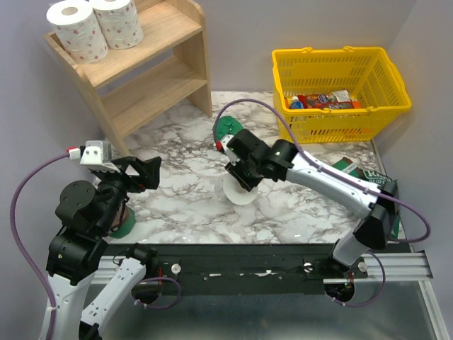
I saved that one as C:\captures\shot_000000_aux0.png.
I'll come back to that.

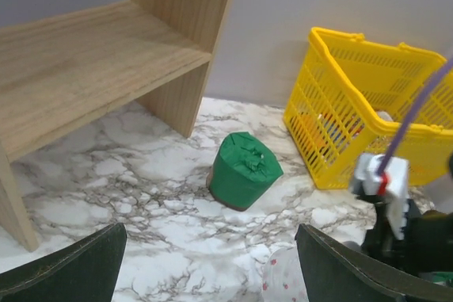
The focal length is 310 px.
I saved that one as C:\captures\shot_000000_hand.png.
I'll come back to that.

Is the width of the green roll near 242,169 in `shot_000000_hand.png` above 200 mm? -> no
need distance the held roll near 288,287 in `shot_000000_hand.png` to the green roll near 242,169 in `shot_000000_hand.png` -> 227 mm
